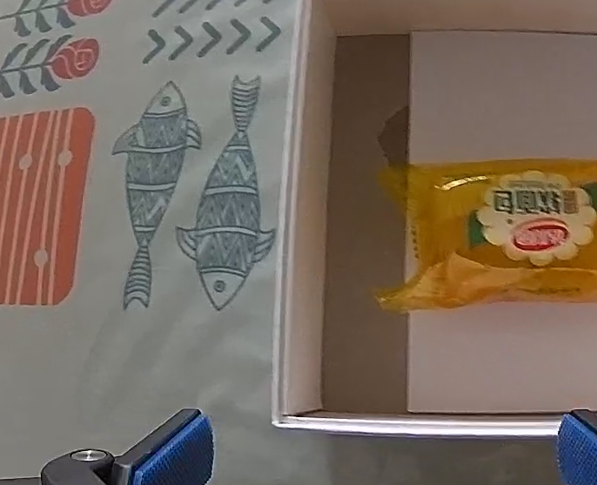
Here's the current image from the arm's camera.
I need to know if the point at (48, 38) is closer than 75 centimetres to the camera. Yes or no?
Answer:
yes
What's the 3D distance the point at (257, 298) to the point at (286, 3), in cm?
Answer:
My estimate is 14.3 centimetres.
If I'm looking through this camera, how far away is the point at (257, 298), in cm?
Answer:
It's 27.4 centimetres away.
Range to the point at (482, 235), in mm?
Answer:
Around 209 millimetres.
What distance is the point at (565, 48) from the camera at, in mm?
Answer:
256 millimetres from the camera.
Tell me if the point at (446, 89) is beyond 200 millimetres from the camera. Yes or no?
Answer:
yes
